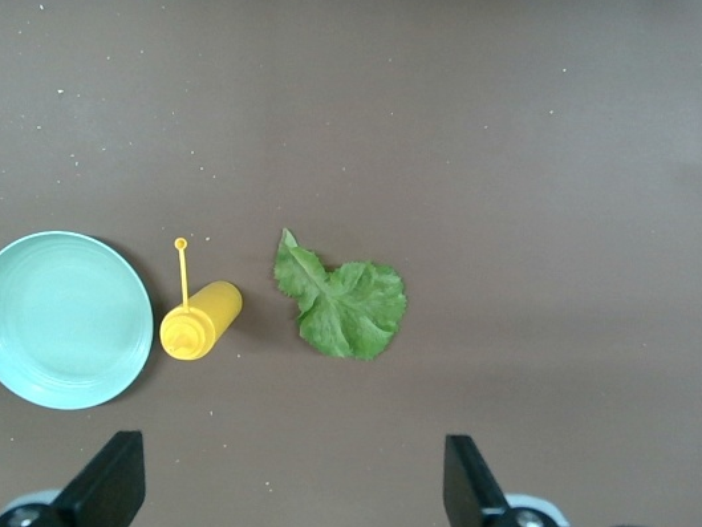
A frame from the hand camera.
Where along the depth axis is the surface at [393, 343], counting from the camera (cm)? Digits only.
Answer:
58.6
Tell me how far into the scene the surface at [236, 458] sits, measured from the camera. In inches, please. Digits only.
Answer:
23.5
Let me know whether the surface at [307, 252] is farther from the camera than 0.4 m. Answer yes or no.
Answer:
Yes
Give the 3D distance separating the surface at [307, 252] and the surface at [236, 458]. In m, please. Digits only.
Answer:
0.258
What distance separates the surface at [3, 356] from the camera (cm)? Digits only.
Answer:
55.5
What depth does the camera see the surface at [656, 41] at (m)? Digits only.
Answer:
0.556
